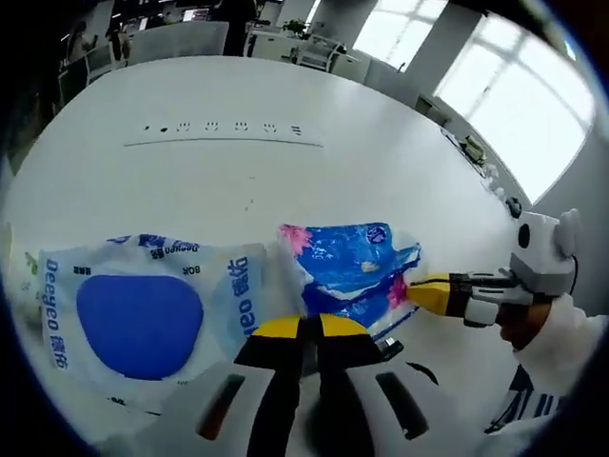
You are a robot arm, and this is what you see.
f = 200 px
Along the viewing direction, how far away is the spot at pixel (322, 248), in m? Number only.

0.139

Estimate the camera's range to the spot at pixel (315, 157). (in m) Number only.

0.256

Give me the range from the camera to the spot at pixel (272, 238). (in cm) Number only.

17.0

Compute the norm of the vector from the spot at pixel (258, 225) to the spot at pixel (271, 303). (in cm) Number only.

6.9

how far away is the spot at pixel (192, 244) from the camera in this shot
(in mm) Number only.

137

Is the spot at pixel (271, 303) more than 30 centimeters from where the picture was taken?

No.

